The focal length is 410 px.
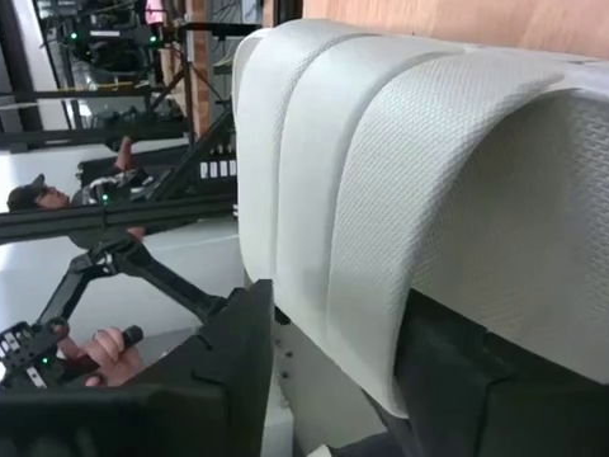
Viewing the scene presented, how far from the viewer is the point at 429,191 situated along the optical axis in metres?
0.07

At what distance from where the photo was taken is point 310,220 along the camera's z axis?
102mm

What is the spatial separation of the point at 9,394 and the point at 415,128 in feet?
0.23

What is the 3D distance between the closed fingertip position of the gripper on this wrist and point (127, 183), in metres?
1.90

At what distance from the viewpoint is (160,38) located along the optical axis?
160.0 cm

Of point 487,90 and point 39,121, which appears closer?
point 487,90

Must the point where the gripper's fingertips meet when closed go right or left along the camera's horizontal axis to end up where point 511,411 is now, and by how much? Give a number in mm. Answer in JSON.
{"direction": "right", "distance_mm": 19}

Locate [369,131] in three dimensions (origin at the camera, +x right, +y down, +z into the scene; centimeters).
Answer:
(1.3, -2.0, 8.3)

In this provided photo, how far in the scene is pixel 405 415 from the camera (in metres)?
0.10

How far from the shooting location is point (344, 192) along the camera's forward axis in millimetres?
89

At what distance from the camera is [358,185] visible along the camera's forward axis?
0.09 meters

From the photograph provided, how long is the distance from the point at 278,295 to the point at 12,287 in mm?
4510

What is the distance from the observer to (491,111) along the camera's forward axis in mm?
70

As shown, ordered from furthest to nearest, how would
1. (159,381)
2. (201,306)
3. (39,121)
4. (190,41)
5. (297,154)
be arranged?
(39,121), (190,41), (201,306), (297,154), (159,381)

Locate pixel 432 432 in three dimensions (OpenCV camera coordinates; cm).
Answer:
(2.4, 3.9, 7.9)

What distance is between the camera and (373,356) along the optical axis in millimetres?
93

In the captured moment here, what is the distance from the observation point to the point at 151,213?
62.3 cm

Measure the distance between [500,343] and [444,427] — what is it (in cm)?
1.8

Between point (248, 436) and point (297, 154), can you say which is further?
point (297, 154)

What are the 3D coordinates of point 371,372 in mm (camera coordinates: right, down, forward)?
(15, 33, 96)

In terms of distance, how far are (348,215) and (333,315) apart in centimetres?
2.7

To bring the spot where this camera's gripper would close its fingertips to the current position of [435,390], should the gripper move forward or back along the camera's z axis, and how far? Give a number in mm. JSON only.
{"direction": "back", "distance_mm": 33}

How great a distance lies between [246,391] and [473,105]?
63mm

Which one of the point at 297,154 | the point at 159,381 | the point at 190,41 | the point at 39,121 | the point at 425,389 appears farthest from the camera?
the point at 39,121

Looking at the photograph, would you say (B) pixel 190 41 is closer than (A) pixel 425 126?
No

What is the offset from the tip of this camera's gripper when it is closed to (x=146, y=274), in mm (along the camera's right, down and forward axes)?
(-304, 69, 658)
